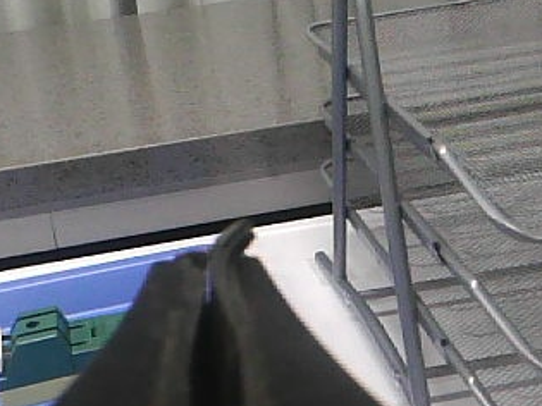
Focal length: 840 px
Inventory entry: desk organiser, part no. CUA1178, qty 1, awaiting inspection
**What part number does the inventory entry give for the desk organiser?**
CUA1178

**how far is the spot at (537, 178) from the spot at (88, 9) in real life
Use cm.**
The distance is about 93.0 cm.

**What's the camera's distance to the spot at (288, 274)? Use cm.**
Approximately 70.2 cm.

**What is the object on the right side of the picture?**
It is a grey metal wire-mesh rack with several tiers.

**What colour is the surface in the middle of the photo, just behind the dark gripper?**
White

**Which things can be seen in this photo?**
Tiered mesh rack, blue flat object, green object, dark gripper, stone-like ledge

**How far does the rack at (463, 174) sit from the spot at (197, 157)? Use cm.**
That's roughly 37.8 cm.

